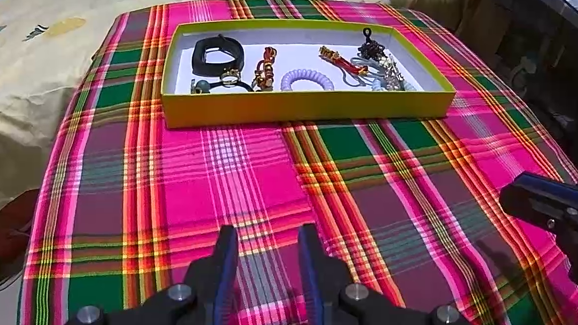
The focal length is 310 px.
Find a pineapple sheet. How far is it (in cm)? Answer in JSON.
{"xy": [29, 61], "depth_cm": 44.8}
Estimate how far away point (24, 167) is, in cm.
43.3
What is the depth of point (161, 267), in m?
0.17
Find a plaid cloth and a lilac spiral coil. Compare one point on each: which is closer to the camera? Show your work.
Plaid cloth: at (136, 198), depth ≈ 19.6 cm
Lilac spiral coil: at (296, 75), depth ≈ 29.6 cm
Depths: 19.6 < 29.6
Closer: plaid cloth
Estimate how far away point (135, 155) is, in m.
0.22
